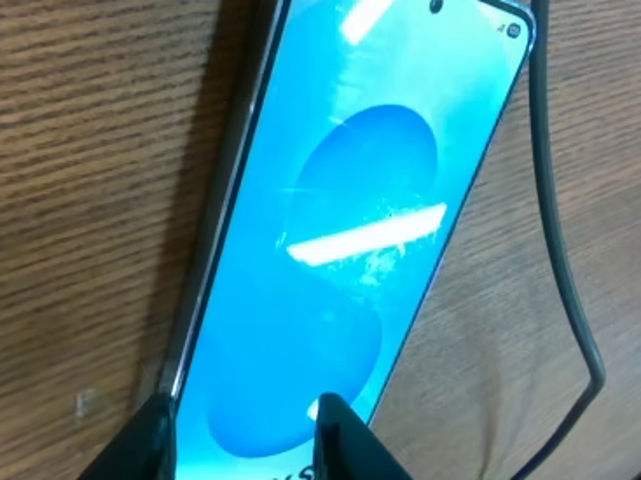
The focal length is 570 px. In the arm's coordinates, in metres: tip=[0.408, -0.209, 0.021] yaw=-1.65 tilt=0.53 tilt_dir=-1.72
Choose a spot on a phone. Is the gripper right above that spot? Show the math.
Phone: at (393, 51)
Where the gripper would land: (179, 330)
Gap right in the image ≈ 0.045 m
Gap up in the image ≈ 0.053 m
Image right, in the arm's axes = (cos(yaw), sin(yaw)) = (cos(-1.65), sin(-1.65)) = (-0.079, -0.997)
Image up, in the arm's axes = (-sin(yaw), cos(yaw)) = (0.997, -0.079)
Move = gap right × image right + gap up × image up = 0.045 × (-0.079, -0.997) + 0.053 × (0.997, -0.079) = (0.049, -0.049) m
New position = tip + move = (0.408, -0.209) + (0.049, -0.049) = (0.457, -0.258) m
Distance to move = √(0.049² + (-0.049)²) = 0.069 m
Lined up (within 0.02 m)? 0.069 ≥ 0.02, so no
